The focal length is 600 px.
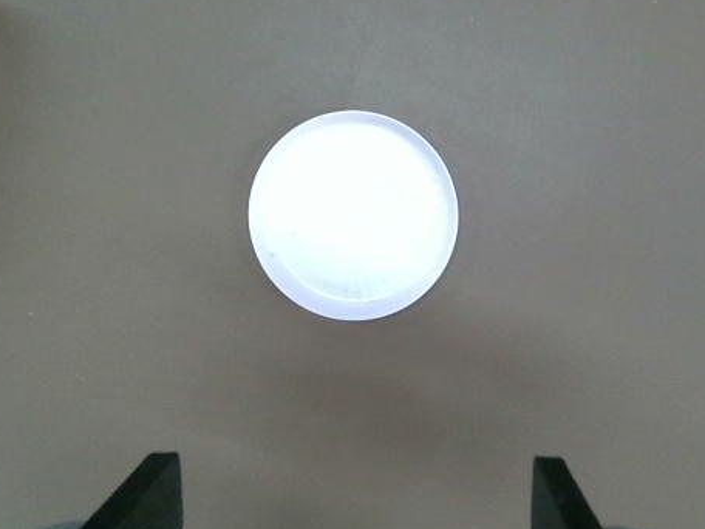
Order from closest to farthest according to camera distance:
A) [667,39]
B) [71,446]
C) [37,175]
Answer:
[667,39] < [37,175] < [71,446]

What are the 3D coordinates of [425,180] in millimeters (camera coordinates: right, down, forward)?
(66, -75, 530)

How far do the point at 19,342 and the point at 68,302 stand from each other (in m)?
0.065

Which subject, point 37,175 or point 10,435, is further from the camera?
point 10,435

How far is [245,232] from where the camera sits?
562 millimetres

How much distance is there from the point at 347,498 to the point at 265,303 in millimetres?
207

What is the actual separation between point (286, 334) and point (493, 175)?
0.242m

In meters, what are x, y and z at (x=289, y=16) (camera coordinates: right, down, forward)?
(-0.055, -0.219, 0.528)

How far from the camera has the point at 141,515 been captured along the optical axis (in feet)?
0.433

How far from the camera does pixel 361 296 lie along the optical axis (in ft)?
1.821

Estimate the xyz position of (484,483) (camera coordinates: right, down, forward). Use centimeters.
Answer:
(12.8, 21.1, 57.2)

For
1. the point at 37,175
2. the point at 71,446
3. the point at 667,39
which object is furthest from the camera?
the point at 71,446

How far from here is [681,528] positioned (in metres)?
0.558

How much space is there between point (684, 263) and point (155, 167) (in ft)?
1.614

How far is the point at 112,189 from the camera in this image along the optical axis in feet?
1.864

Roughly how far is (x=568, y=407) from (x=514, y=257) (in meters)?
0.153

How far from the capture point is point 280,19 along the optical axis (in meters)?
0.530

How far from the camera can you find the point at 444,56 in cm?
51.9

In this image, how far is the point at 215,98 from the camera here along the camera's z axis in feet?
1.792

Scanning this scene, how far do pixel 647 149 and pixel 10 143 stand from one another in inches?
22.84

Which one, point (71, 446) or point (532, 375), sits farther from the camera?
point (71, 446)

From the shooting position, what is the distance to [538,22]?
0.507 meters
